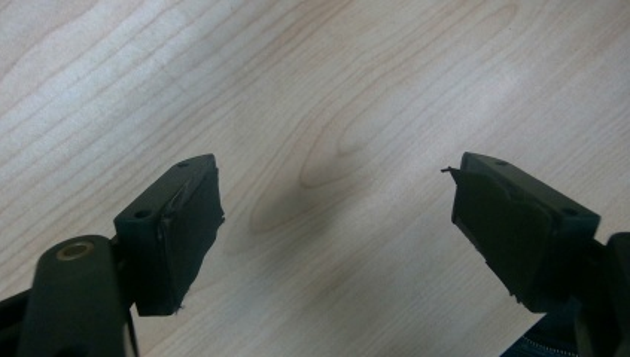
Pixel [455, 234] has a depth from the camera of 15.3 cm.
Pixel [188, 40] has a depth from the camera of 13.4 cm.
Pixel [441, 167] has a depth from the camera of 15.0 cm.
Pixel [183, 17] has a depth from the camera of 13.3 cm.
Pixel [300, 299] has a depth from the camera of 14.8 cm.
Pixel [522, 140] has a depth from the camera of 15.3 cm.
